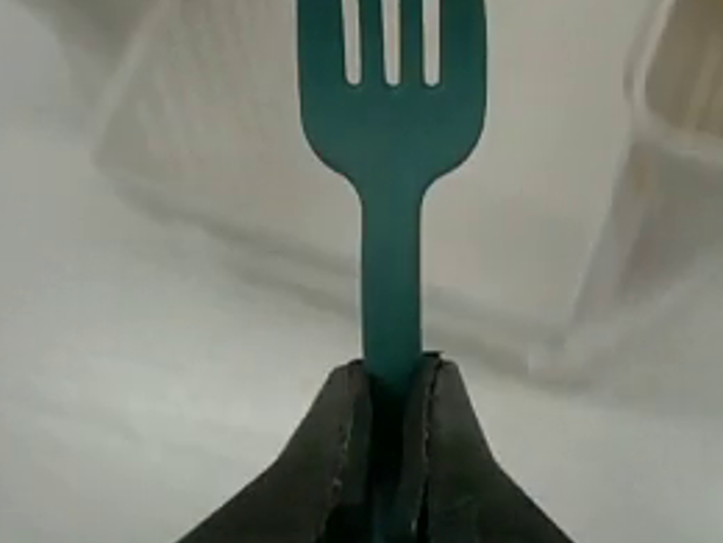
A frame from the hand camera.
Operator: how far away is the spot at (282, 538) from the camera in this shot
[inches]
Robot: approximately 3.5in
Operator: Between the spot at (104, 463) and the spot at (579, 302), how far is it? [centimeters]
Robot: approximately 17.8cm
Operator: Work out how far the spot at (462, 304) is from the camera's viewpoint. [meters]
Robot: approximately 0.235m
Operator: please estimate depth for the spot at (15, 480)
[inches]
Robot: approximately 13.8in
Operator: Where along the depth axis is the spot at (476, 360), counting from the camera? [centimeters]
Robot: approximately 32.7cm
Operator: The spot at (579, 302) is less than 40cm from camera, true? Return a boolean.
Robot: true
